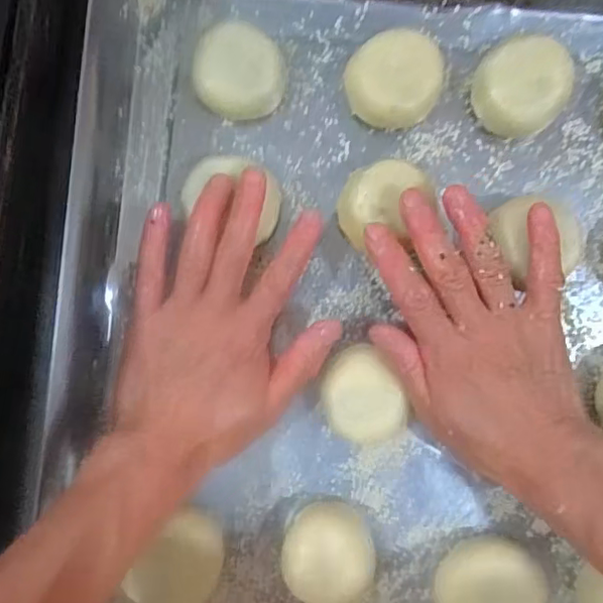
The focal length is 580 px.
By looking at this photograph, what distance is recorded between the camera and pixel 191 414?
11.64 inches

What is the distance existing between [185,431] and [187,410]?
0.010m

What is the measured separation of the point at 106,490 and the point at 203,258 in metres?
0.122

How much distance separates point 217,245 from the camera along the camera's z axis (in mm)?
305

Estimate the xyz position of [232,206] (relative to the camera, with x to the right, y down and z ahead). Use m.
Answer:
(-0.036, -0.050, 0.303)

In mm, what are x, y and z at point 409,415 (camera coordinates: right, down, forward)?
(58, 61, 310)

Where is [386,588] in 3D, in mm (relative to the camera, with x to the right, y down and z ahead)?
(50, 167, 339)

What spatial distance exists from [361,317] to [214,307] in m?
0.087

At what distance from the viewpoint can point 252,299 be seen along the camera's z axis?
307 mm

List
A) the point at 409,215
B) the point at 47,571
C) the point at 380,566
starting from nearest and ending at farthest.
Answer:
1. the point at 47,571
2. the point at 409,215
3. the point at 380,566

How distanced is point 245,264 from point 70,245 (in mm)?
96

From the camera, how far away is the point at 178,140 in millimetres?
341

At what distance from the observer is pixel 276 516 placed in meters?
0.341

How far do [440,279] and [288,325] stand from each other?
9.4cm

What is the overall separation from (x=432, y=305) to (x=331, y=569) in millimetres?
153

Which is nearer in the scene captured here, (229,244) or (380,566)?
(229,244)

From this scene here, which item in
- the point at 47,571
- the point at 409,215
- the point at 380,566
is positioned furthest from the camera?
the point at 380,566

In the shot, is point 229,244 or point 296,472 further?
point 296,472

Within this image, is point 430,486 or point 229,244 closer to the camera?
point 229,244

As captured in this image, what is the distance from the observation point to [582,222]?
0.332 meters

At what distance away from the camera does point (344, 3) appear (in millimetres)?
334

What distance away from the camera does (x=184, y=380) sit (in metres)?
0.299

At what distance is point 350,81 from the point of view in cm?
32.3
